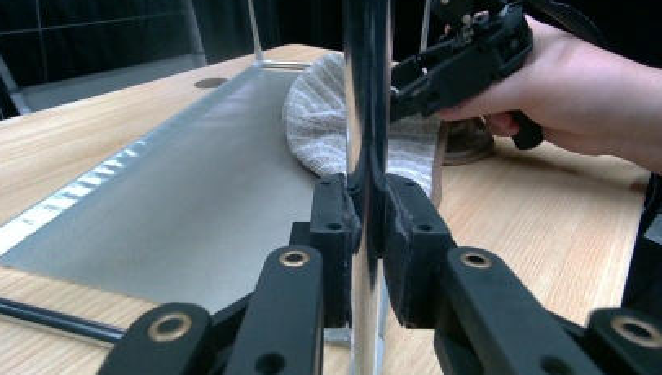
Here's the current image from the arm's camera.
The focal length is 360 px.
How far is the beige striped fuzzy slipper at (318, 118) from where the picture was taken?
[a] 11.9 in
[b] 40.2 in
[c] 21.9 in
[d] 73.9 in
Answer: [a] 11.9 in
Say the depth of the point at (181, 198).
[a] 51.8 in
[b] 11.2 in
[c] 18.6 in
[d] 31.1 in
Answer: [b] 11.2 in
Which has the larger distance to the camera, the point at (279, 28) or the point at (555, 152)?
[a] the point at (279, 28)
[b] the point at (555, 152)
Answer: [a] the point at (279, 28)
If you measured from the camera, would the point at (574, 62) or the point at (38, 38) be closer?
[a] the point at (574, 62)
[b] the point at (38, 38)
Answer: [a] the point at (574, 62)
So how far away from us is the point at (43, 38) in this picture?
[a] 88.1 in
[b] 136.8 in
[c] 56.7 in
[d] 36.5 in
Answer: [c] 56.7 in
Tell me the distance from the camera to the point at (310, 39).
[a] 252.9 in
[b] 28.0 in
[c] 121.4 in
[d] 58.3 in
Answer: [d] 58.3 in
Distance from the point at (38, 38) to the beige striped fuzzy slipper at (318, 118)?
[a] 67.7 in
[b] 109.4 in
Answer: [a] 67.7 in
